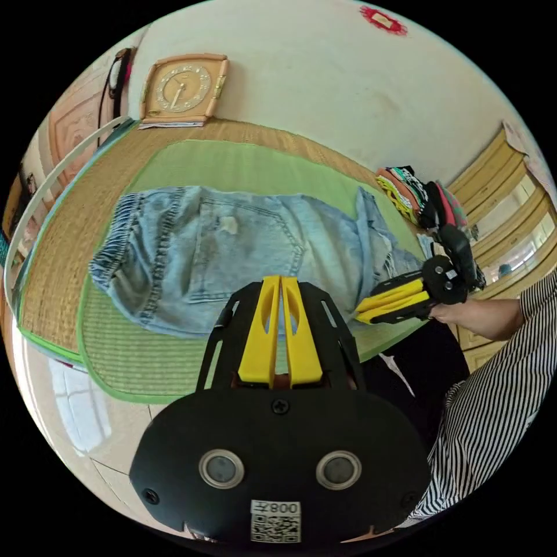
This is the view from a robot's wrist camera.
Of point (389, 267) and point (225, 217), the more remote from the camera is point (389, 267).
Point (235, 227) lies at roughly 0.259 m from the camera.
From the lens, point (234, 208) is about 0.268 m away.
